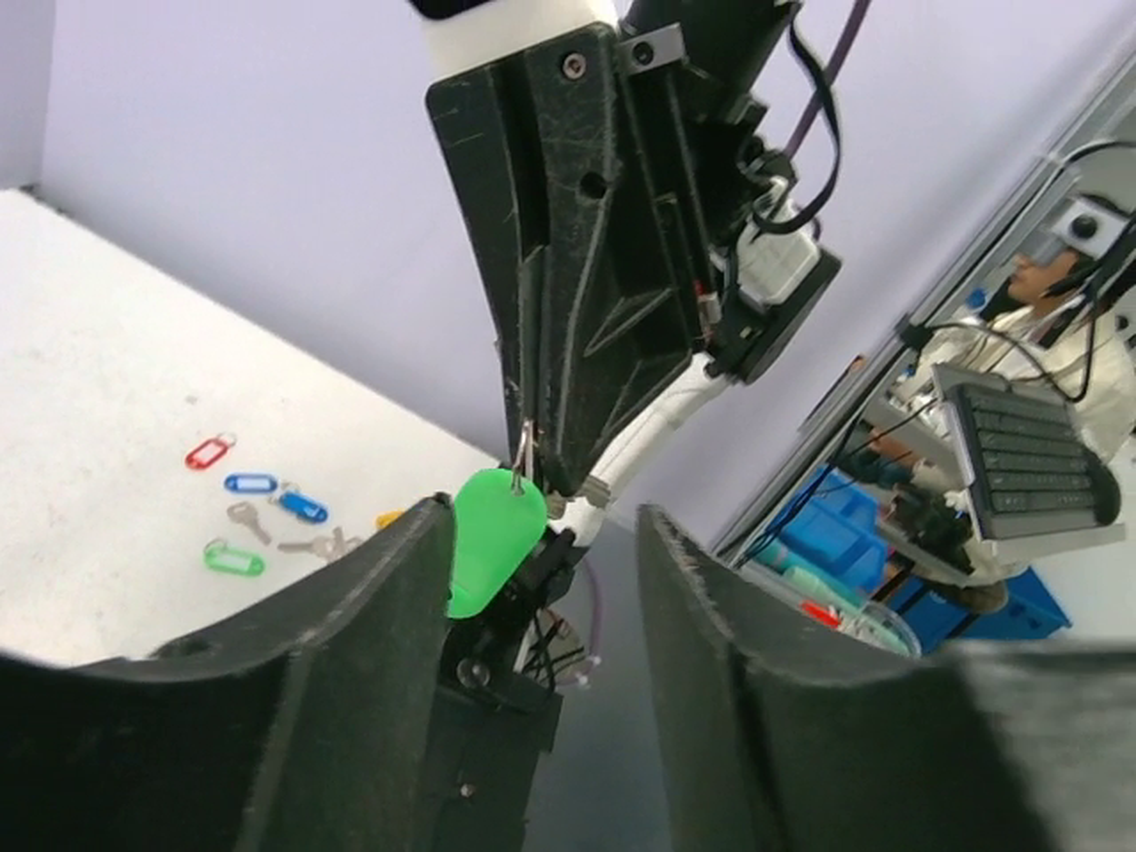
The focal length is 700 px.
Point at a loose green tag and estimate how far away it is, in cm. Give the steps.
Position in the image: (233, 560)
Edge pixels: (204, 550), (262, 571)
Span in pixels = √((262 - 204)² + (571 - 550)²) = 62 px
Physical span ≈ 5.2 cm
Distance = focal length · physical span / span in pixels = 700 · 5.2 / 62 = 58.7 cm
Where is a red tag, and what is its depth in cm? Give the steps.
Position in the image: (210, 453)
Edge pixels: (187, 468), (226, 439)
Span in pixels = √((226 - 187)² + (468 - 439)²) = 49 px
Physical span ≈ 4.9 cm
Distance = focal length · physical span / span in pixels = 700 · 4.9 / 49 = 70.0 cm
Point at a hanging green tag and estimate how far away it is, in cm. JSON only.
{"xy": [494, 542], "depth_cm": 16.4}
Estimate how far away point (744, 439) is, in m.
0.873
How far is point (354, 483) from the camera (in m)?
0.748
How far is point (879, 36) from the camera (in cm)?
65.1
